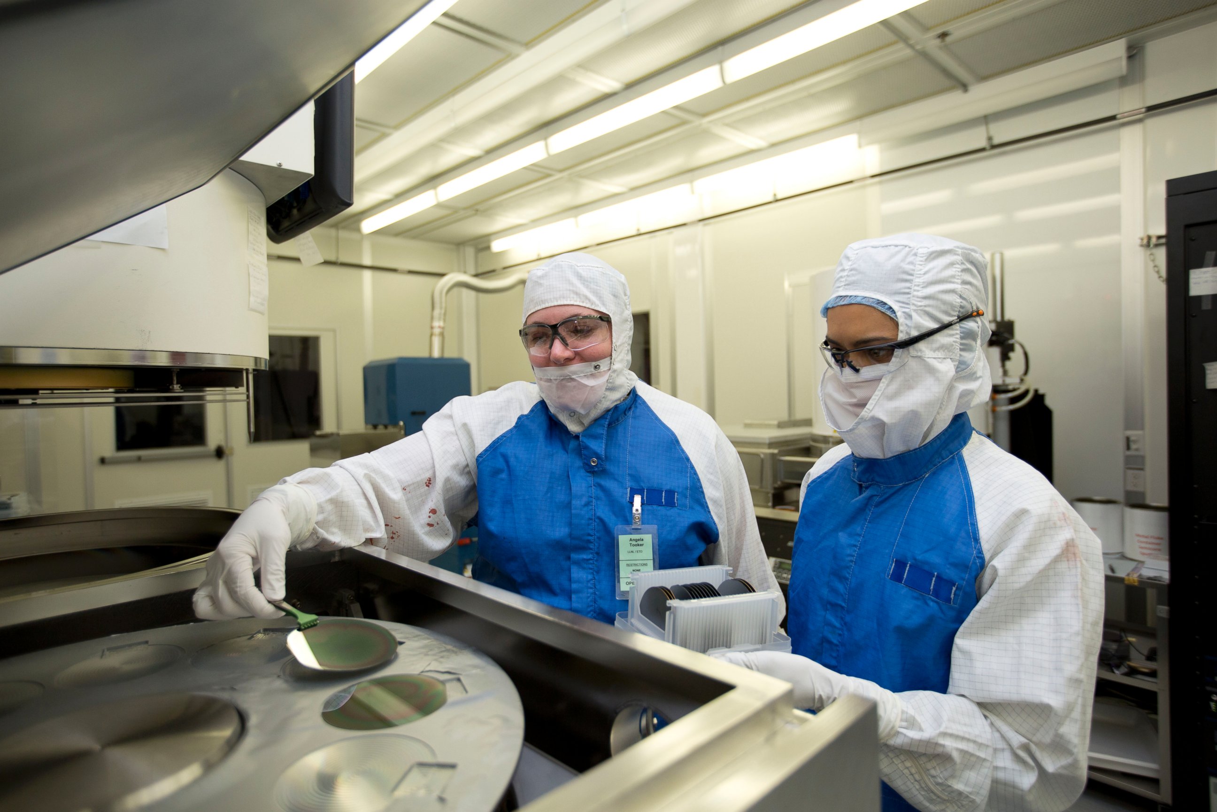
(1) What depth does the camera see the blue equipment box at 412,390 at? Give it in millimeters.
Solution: 3076 mm
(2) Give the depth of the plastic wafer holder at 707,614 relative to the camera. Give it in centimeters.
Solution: 83 cm
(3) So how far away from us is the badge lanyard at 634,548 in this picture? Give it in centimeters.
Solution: 114 cm
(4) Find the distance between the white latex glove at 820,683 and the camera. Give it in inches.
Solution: 32 in
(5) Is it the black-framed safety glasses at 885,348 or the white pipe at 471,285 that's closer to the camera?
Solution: the black-framed safety glasses
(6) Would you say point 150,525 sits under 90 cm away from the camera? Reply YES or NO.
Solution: NO
